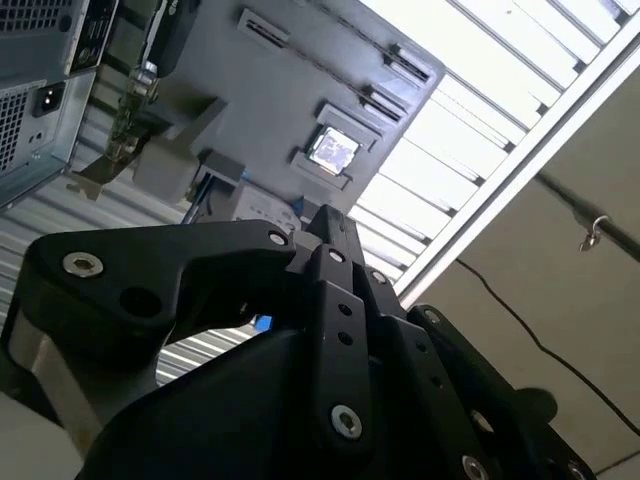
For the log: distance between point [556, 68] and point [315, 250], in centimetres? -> Around 31.8 centimetres.
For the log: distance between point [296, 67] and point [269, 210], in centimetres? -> Around 11.9 centimetres.
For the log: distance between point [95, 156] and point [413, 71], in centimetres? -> Around 28.9 centimetres.
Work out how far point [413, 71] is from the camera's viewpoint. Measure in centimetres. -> Around 29.3 centimetres.
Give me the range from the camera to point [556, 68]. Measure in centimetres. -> Around 32.5 centimetres.
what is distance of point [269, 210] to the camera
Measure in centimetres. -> Around 34.4 centimetres.
